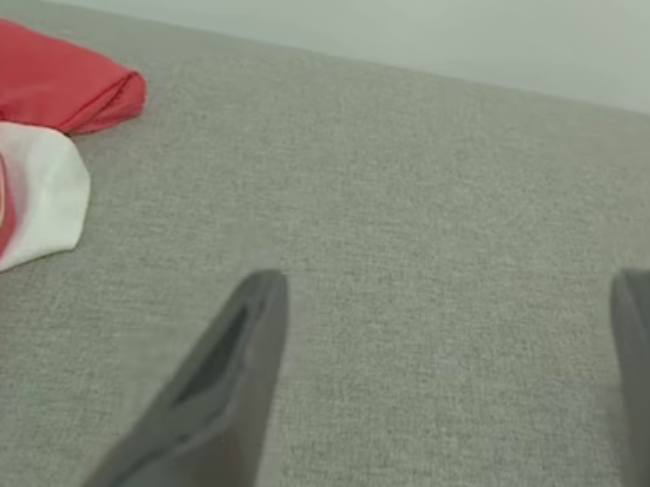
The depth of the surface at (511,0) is 22.9 inches.
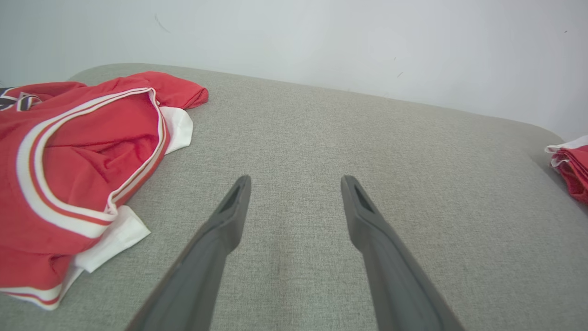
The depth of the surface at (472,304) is 7.4 inches.
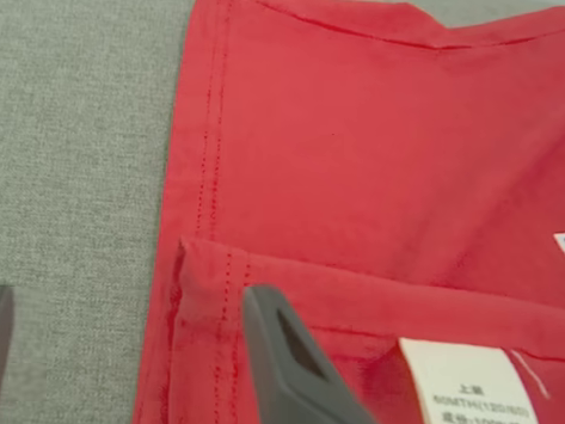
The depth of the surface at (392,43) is 10.2 inches.
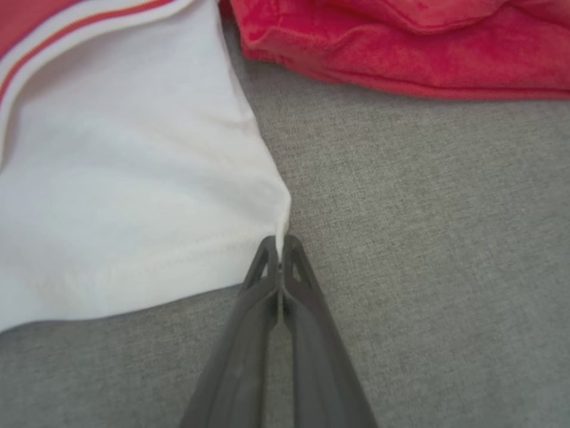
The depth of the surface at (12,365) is 3.5 inches.
